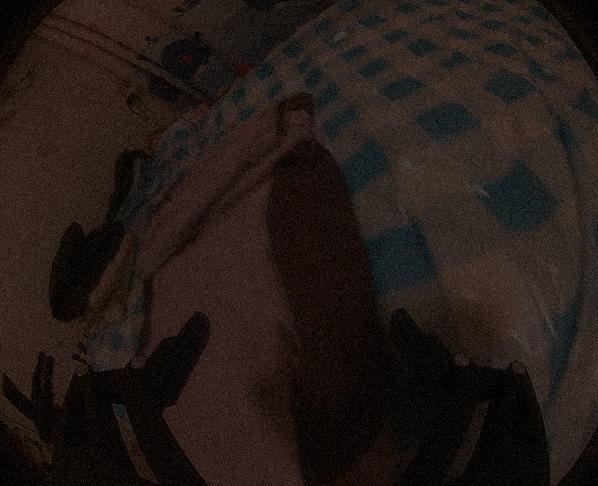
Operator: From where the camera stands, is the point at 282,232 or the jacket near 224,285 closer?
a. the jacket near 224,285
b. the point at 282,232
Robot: b
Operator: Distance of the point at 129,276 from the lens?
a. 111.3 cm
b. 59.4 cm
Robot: b
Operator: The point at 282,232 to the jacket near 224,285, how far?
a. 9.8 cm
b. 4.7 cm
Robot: a
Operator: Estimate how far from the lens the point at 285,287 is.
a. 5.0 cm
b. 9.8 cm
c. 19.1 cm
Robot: c
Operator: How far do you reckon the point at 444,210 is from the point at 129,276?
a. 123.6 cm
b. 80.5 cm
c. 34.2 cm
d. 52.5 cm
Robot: b
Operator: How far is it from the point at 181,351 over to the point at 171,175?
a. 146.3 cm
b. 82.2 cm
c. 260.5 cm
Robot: b
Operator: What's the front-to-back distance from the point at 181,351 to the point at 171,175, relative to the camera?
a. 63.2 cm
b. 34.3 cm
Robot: a
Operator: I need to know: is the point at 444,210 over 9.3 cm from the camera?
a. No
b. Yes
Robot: b
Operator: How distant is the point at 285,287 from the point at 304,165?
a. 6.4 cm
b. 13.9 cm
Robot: b
